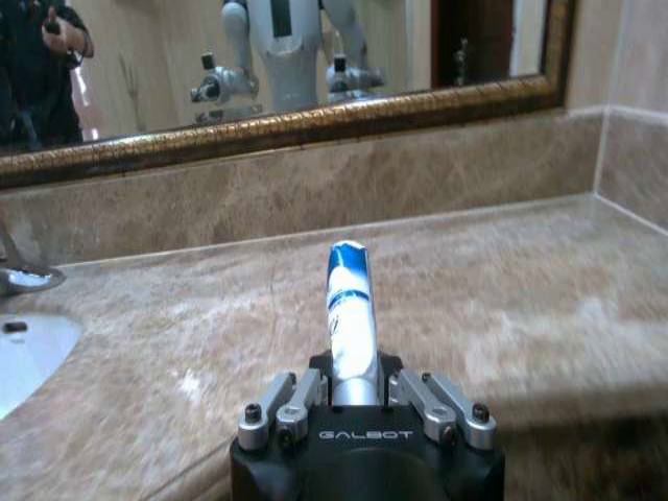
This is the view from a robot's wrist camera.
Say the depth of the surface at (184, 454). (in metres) ~0.327 meters.
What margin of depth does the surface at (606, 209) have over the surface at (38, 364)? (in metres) ~0.126 meters.
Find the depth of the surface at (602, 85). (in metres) ~0.612 meters.
